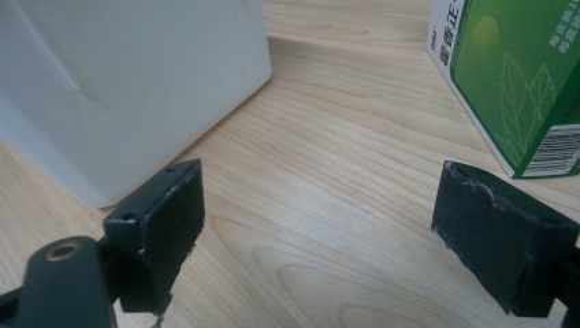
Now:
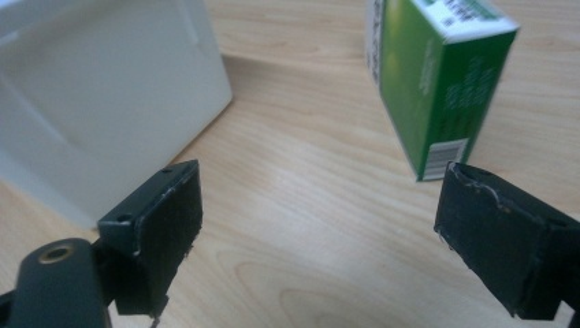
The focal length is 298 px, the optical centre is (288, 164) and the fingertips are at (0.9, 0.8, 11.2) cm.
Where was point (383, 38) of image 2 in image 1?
[469, 4]
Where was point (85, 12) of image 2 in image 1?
out of view
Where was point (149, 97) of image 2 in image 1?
[183, 54]
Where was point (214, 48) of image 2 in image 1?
[259, 12]
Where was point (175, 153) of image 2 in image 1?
[203, 131]
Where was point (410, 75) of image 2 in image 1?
[520, 42]
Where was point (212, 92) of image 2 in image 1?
[252, 63]
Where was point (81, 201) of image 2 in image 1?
[93, 173]
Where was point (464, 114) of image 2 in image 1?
out of view
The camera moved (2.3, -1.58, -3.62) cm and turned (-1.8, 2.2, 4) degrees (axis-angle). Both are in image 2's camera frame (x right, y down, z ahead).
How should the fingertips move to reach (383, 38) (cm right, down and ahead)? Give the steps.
In image 1: (469, 4)
Lens distortion: small
Corrected for the turn = (469, 4) rotated by (1.8, -2.2, -4) degrees = (445, -17)
Shift in x = 445 - 383 = 62 px
Pixels from centre = 445 - 288 = 157 px
Depth = (focal length · move right - pixels from centre · move ahead) / shift = (298 · 2.3 - 157 · (-3.62)) / 62 = (685.4 - (-568.34)) / 62 = 1253.74 / 62 = 20.2 cm
Right of the camera = (x - centre x) · depth / focal length = (383 - 288) · 20.2 / 298 = 6.4 cm
Down from the camera = (y - centre y) · depth / focal length = (38 - 164) · 20.2 / 298 = -8.5 cm
From the fingertips = (right, down, depth) - fingertips = (6.4, -8.5, 20.2) - (0.9, 0.8, 11.2) = (5.5, -9.3, 9.0) cm
Between the fingers? no
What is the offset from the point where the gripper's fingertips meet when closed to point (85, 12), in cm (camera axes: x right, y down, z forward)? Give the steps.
In image 1: out of view, so can't triangulate
Depth by eye ≈ 14.3 cm
Right of the camera ≈ -9.9 cm
Down from the camera ≈ -7.4 cm
From the fingertips = (right, down, depth) - fingertips = (-9.9, -7.4, 14.3) - (0.9, 0.8, 11.2) = (-10.8, -8.2, 3.1) cm
Between the fingers? no
